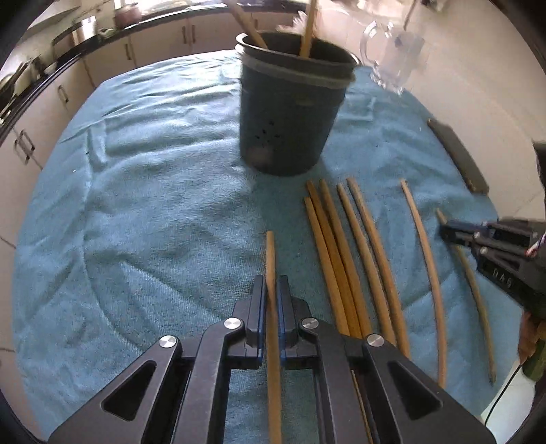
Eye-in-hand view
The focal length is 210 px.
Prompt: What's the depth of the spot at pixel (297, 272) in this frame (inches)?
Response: 5.4 inches

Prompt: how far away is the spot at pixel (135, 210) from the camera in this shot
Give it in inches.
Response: 5.6 inches

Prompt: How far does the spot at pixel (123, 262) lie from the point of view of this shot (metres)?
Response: 0.123 metres

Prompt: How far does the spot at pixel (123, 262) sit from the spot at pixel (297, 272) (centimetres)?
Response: 12.5 centimetres

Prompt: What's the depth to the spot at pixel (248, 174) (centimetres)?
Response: 16.8 centimetres

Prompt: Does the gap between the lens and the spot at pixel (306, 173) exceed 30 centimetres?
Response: No

